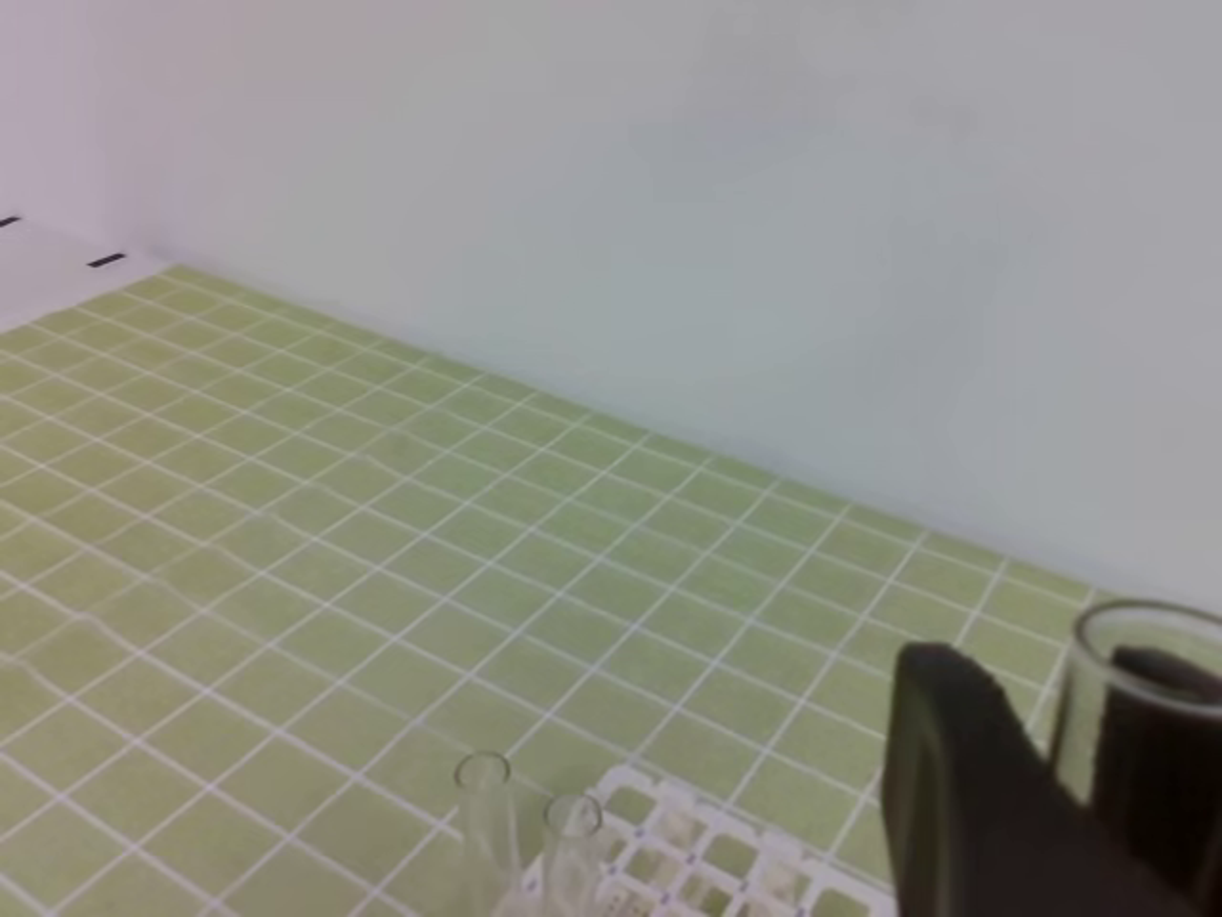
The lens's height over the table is 386 mm.
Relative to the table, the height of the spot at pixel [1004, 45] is 268 mm.
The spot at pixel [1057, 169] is 216 mm above the table.
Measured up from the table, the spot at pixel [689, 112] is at 208 mm.
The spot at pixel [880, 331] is 109 mm above the table.
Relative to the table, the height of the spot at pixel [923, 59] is 255 mm.
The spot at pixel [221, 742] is 0 mm above the table.
